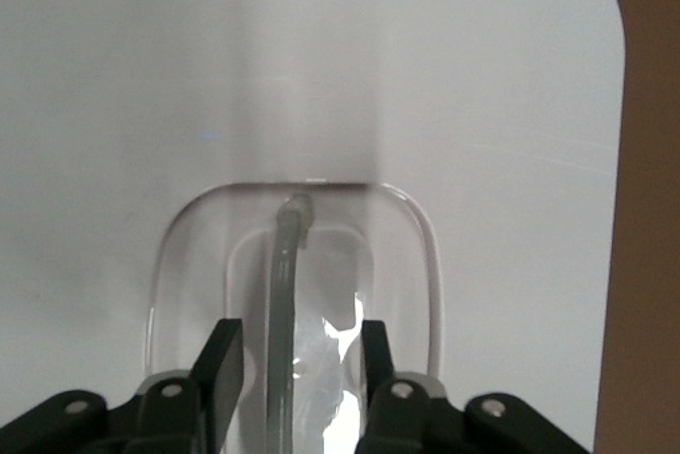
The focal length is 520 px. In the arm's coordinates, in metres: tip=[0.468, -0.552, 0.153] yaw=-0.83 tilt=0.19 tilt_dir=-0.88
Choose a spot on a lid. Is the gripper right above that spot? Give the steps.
Lid: at (75, 87)
Going straight down, the gripper lands at: (297, 361)
Error right in the image ~ -0.063 m
Error up in the image ~ 0.089 m
Image right, in the arm's axes = (cos(yaw), sin(yaw)) = (cos(-0.83), sin(-0.83)) = (0.675, -0.738)
Image up, in the arm's axes = (-sin(yaw), cos(yaw)) = (0.738, 0.675)
Move = error right * image right + error up * image up = -0.063 * (0.675, -0.738) + 0.089 * (0.738, 0.675) = (0.023, 0.107) m
New position = tip + move = (0.468, -0.552) + (0.023, 0.107) = (0.491, -0.445) m
Distance to move = sqrt(0.023**2 + 0.107**2) = 0.109 m
Lined up (within 0.02 m)? 0.109 >= 0.02, so no
